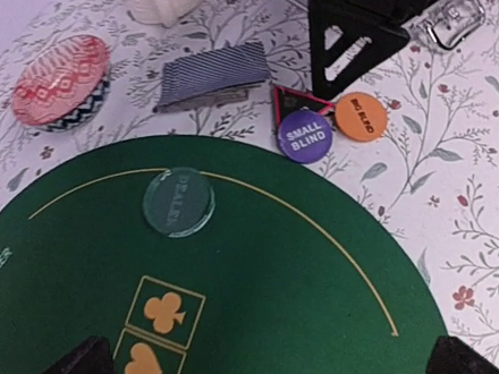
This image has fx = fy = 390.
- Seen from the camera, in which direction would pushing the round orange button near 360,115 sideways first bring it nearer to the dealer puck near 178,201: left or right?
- Left.
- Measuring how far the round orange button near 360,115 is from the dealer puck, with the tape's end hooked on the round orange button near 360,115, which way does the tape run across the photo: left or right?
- Left.
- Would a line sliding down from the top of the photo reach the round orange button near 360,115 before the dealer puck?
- Yes.
